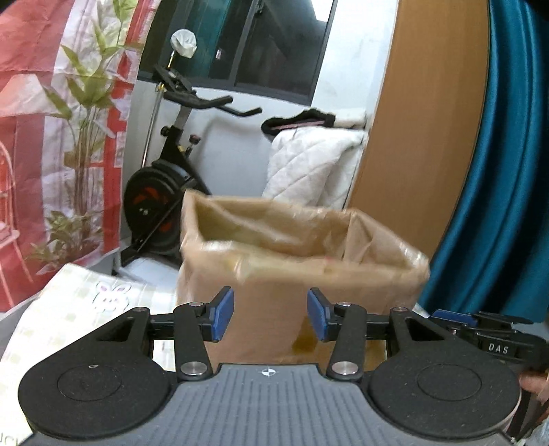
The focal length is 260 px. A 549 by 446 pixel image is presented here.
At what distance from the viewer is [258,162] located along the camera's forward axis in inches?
52.17

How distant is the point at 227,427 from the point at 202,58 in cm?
181.3

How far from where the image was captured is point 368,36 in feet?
3.042

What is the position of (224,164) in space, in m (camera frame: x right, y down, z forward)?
(-0.268, -0.384, 1.385)

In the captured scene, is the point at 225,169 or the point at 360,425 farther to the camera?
the point at 225,169

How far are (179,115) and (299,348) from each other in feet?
3.795

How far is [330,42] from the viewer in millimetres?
1006

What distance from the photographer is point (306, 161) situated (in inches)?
31.84

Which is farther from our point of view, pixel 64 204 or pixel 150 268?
pixel 150 268

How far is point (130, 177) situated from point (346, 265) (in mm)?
1492

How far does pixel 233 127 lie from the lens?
1.302 m

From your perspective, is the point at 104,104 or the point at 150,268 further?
the point at 150,268

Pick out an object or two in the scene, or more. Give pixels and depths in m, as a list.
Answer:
- tablecloth (68, 308): 0.335 m

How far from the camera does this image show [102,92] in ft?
2.171

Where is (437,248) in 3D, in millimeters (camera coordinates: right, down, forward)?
(491, 45, 653)

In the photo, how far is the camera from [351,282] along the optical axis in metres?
0.225

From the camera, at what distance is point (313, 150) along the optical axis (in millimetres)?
807

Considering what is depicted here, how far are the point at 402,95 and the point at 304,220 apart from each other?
470mm
